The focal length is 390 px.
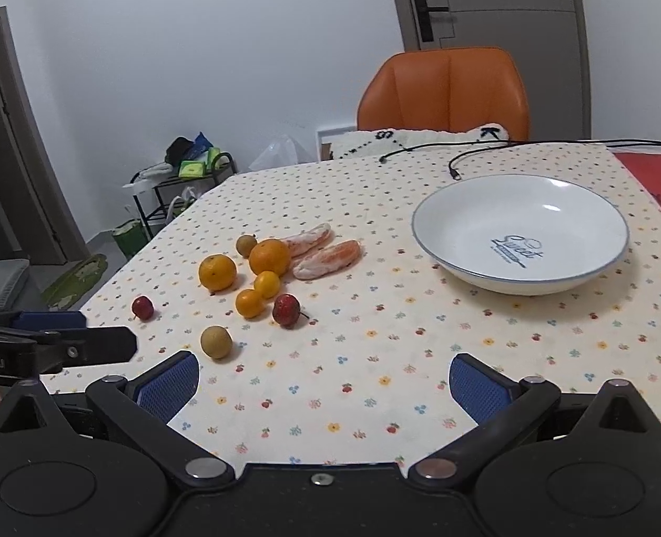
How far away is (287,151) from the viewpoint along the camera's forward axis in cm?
173.4

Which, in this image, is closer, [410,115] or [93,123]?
[410,115]

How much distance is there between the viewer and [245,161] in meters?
2.05

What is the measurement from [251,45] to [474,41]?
3.474ft

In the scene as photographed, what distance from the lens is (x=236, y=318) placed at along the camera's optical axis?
0.35 m

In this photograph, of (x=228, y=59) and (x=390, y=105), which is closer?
(x=390, y=105)

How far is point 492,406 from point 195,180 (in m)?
2.04

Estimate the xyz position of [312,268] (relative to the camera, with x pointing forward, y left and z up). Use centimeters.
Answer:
(36.9, 1.7, 0.0)

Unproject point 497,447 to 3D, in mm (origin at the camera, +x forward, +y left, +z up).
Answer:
(62, -31, -33)

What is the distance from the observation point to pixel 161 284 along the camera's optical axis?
42.8cm

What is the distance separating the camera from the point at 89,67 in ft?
6.17

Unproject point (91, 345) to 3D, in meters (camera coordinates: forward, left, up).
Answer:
(0.164, 0.116, -0.038)

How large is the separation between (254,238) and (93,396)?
36.7 centimetres

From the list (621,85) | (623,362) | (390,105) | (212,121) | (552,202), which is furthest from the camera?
(212,121)

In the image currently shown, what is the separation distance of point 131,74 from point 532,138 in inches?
86.43

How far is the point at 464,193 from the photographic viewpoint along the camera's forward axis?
39.7 centimetres

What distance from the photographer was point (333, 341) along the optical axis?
29.6cm

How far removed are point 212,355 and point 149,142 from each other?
7.301 feet

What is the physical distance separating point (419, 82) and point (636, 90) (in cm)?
85.7

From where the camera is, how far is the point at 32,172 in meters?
2.14

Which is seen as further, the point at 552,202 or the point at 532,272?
the point at 552,202

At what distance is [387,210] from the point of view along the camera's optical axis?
46.7 cm

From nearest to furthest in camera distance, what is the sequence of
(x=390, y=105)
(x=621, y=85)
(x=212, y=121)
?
1. (x=390, y=105)
2. (x=621, y=85)
3. (x=212, y=121)
